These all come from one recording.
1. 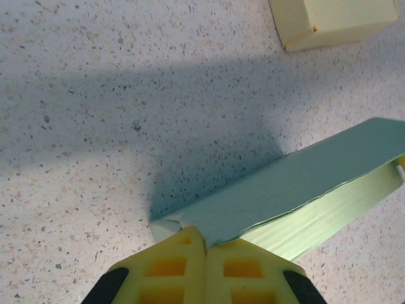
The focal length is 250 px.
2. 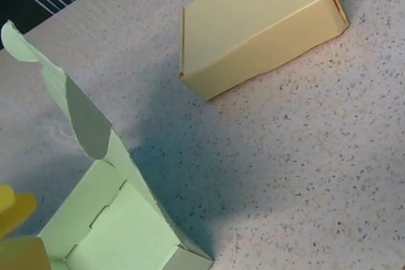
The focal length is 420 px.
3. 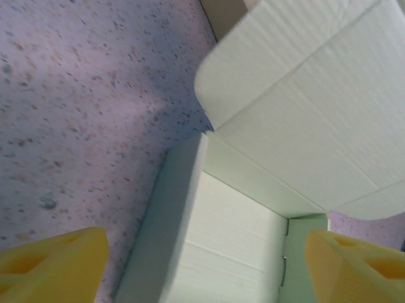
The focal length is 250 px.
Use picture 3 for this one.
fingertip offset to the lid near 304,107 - Right: 5.1 cm, up: 3.5 cm and forward: 5.8 cm
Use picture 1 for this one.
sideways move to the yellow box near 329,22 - Right: 12.1 cm
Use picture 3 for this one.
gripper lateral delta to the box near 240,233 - Right: 2.9 cm
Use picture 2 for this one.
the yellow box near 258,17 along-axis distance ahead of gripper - 28.2 cm
